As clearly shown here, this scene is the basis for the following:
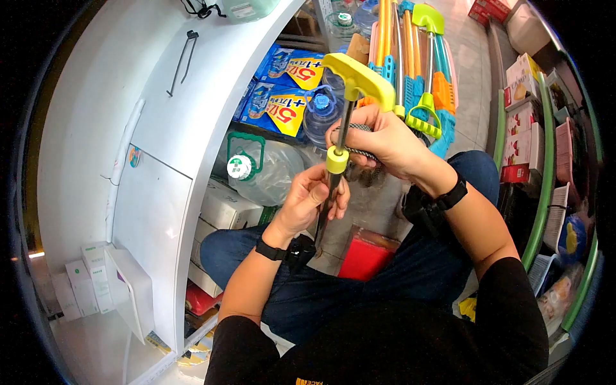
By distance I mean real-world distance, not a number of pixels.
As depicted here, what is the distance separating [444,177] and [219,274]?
0.483 metres

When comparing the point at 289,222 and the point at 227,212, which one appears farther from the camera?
the point at 227,212

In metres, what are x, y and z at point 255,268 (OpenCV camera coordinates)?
(-0.099, 0.114, 0.341)

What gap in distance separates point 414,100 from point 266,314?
60.5cm

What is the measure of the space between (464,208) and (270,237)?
0.322m

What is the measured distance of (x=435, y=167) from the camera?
207 mm

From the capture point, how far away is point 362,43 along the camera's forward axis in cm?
44.8

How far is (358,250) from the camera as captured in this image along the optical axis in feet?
1.876

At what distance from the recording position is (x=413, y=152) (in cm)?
20.3

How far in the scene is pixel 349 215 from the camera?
0.880 metres

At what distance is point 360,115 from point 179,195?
425mm

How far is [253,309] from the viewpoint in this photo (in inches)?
13.43

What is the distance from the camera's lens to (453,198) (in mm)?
218

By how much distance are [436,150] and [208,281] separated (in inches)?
31.74

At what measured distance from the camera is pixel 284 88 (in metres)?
0.742

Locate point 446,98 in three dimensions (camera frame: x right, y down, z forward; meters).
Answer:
(0.305, -0.238, 0.311)

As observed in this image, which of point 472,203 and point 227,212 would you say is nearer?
point 472,203

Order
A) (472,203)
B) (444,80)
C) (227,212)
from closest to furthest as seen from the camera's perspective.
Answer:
(472,203), (444,80), (227,212)

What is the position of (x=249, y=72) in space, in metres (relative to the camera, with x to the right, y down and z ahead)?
(-0.141, -0.318, 0.377)

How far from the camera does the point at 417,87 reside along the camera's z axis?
1.050ft

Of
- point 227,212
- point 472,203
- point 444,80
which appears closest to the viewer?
point 472,203

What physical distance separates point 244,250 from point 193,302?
0.484 meters
